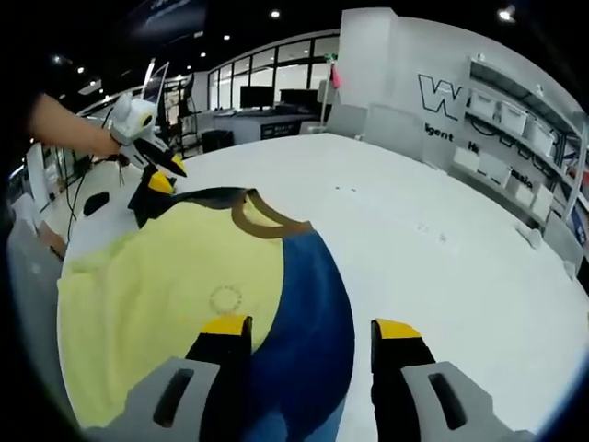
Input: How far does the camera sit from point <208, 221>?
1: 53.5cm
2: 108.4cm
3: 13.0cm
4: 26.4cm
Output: 4
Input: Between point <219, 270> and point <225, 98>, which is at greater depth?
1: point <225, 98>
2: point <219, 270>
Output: 1
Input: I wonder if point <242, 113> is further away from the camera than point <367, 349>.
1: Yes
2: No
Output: 1
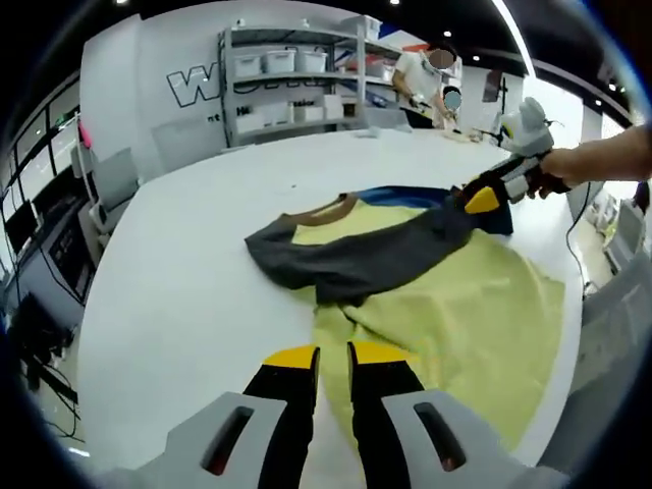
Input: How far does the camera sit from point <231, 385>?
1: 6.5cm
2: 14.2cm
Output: 2
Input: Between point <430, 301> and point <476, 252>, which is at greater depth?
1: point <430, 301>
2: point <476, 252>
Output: 2
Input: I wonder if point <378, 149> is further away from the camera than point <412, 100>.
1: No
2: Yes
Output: 1
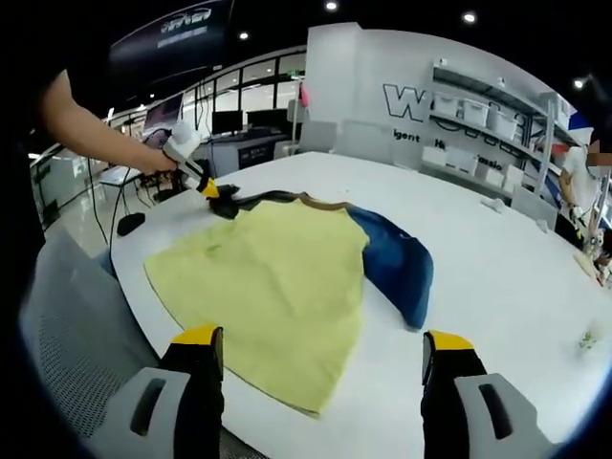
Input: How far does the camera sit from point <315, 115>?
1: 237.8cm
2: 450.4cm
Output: 1
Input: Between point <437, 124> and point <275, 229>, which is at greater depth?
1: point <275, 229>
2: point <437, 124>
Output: 2
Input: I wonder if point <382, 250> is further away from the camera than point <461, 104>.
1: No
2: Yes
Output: 1
